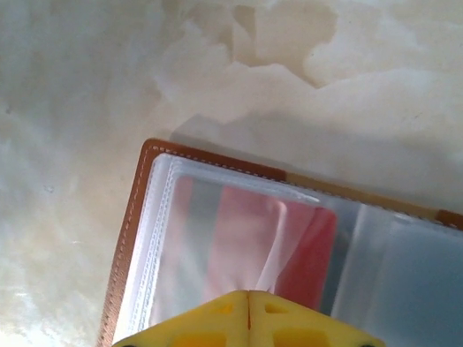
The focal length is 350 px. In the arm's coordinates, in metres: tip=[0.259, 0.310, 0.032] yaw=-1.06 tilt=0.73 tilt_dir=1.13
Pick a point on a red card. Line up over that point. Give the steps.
Red card: pixel (290, 248)
Where the gripper would land: (276, 294)
Gap right in the picture ≈ 0.008 m
Gap up in the picture ≈ 0.016 m
Picture right, in the arm's axes = (cos(yaw), sin(yaw)) = (cos(-1.06), sin(-1.06)) = (0.489, -0.872)
Picture up, in the arm's axes = (-sin(yaw), cos(yaw)) = (0.872, 0.489)
Move = gap right × picture right + gap up × picture up = 0.008 × (0.489, -0.872) + 0.016 × (0.872, 0.489) = (0.018, 0.001) m
Target = tip + move = (0.259, 0.310) + (0.018, 0.001) = (0.277, 0.311) m
Length of the move = √(0.018² + 0.001²) = 0.018 m
Lined up to begin with (within 0.02 m)? 0.018 < 0.02, so yes
